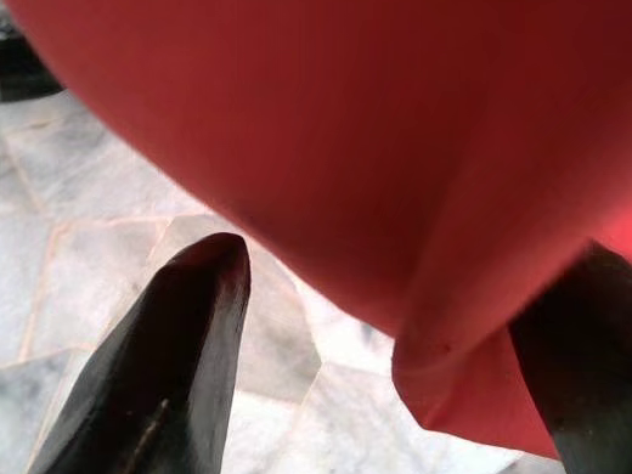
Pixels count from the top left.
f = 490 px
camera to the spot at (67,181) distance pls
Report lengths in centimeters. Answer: Estimated at 60.0 cm.
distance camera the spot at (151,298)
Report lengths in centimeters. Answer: Roughly 6.7 cm.
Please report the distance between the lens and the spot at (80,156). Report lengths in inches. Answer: Looks like 23.5 in.
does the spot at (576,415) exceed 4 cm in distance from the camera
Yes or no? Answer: yes
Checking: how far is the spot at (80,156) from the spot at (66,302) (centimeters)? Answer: It comes to 20.0 cm.
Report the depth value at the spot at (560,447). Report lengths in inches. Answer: 3.0 in from the camera.
